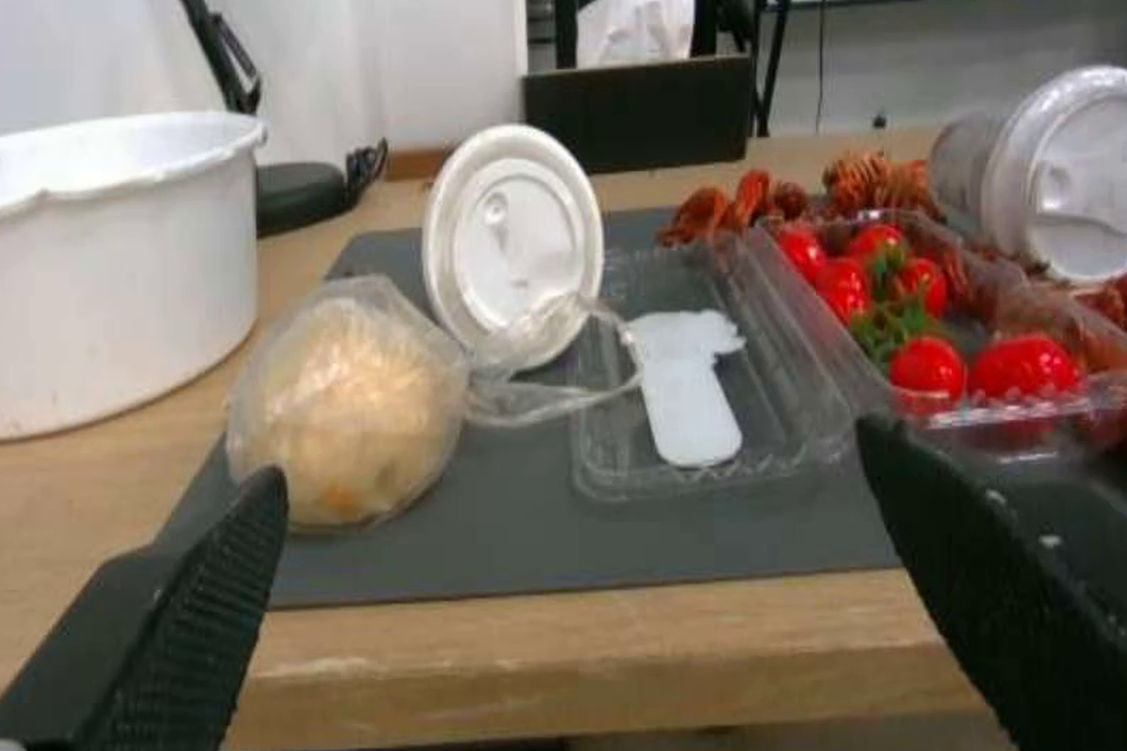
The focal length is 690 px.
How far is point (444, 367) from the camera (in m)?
0.27
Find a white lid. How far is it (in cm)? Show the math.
Position in the image: (512, 236)
Opposite edges: (423, 261), (593, 192)
Span in the image = √((593 − 423)² + (261 − 192)²) = 183 px
Real span ≈ 8.7 cm
Distance = focal length × real span / span in the image = 690 × 8.7 / 183 = 32.8 cm
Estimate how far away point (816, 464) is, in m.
0.25
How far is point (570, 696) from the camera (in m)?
0.21
